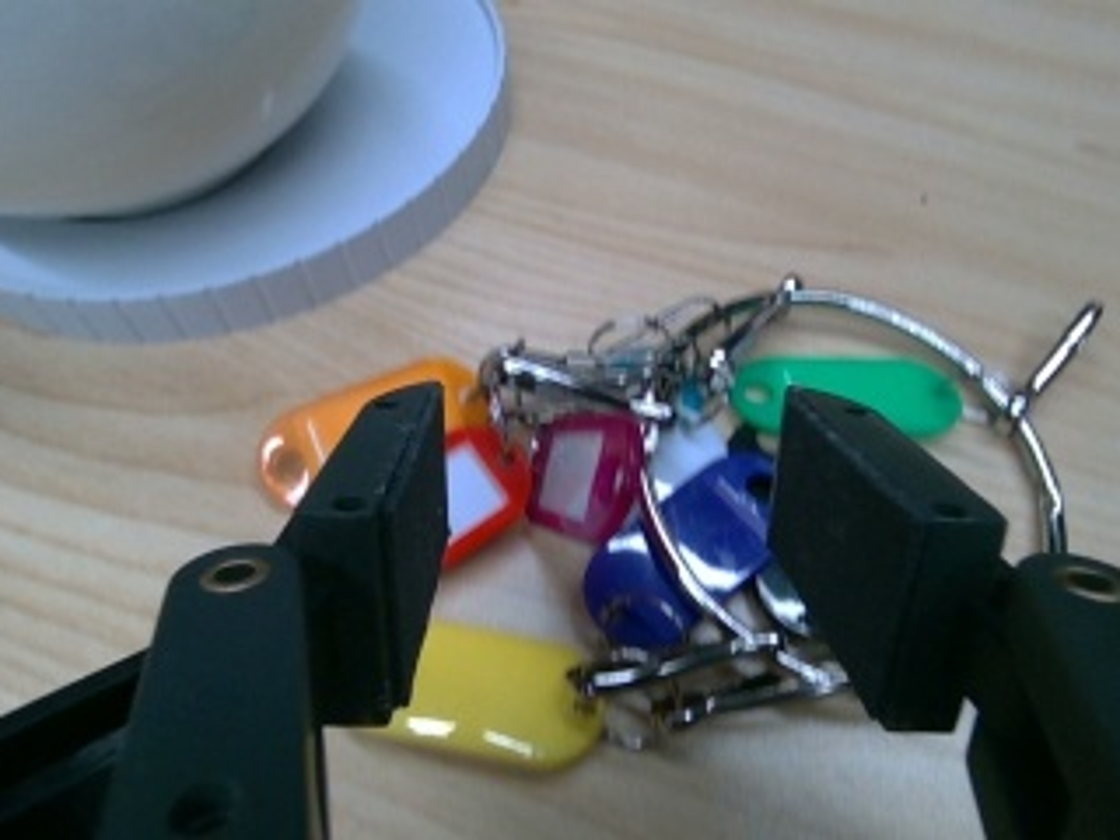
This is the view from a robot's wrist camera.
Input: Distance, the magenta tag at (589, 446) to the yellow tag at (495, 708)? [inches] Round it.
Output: Around 2 in.
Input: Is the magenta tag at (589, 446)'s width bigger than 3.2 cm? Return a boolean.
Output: false
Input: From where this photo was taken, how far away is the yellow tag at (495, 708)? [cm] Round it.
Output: The yellow tag at (495, 708) sits about 13 cm away.
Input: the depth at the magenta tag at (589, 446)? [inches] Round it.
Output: Roughly 6 in.
